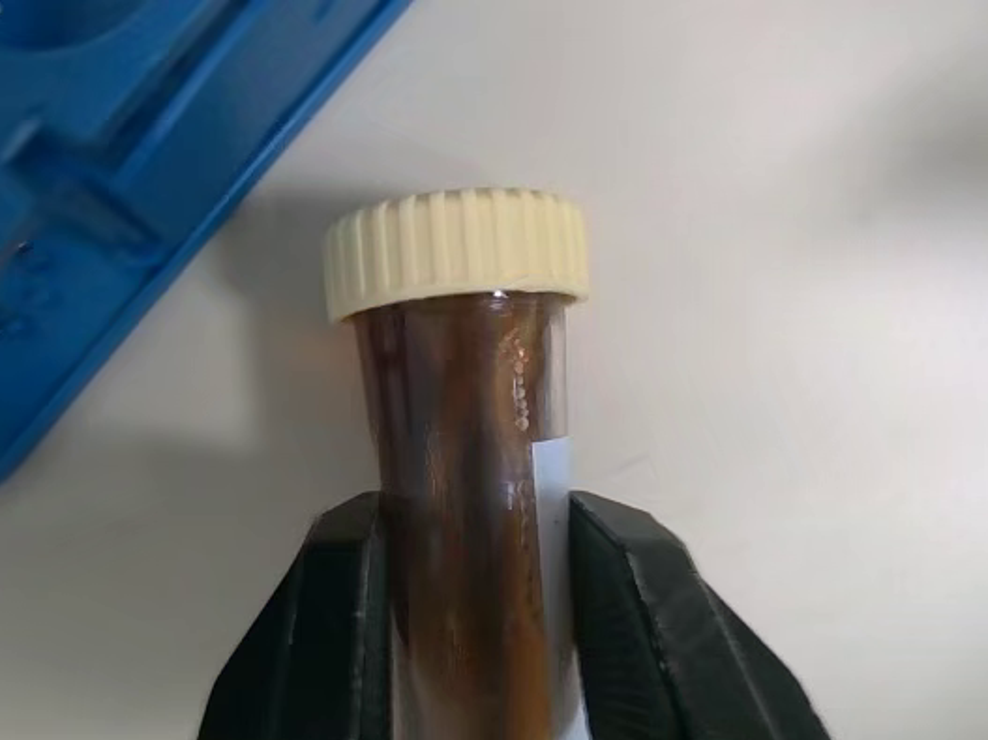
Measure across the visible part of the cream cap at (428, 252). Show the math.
True size ≈ 3.1 cm
Edge pixels: (322, 261), (586, 240)
Size in the image = √((586 − 322)² + (261 − 240)²) = 265 px
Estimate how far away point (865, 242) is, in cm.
11.1
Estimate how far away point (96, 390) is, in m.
0.110
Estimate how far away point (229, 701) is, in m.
0.064
